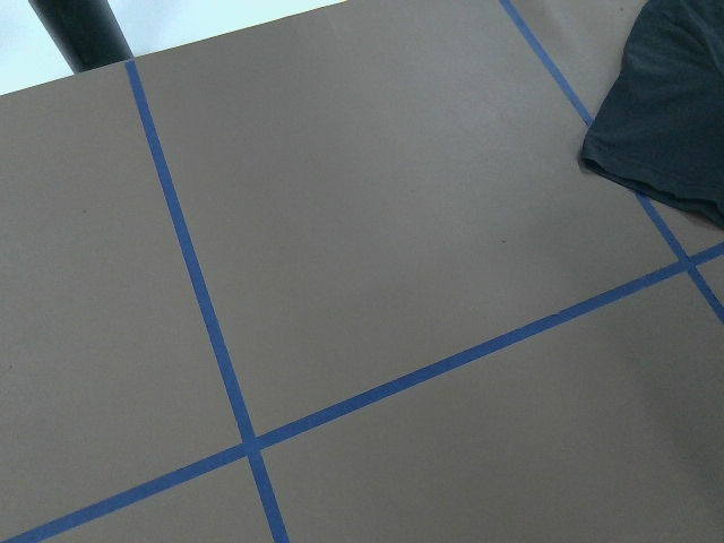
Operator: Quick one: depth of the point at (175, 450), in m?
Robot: 0.394 metres.
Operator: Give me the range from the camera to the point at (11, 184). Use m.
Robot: 0.473 metres.
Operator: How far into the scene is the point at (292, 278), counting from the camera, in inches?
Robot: 17.7 inches.
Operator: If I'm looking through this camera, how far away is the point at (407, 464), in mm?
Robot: 396 millimetres.
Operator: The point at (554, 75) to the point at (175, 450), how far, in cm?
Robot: 50.1 centimetres.
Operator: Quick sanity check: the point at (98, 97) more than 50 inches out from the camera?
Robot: No.
